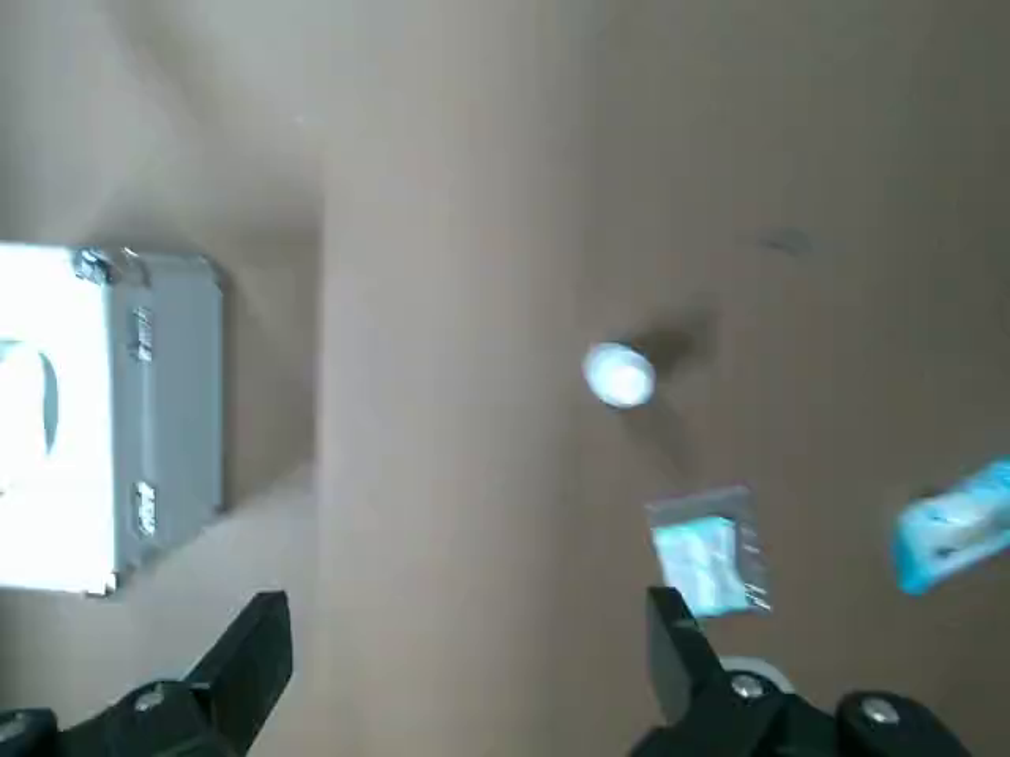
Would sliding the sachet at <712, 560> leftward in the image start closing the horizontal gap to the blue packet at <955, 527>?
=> No
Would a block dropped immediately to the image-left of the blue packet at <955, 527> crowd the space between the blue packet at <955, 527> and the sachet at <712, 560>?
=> Yes
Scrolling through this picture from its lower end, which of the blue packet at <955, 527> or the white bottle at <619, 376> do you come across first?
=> The blue packet
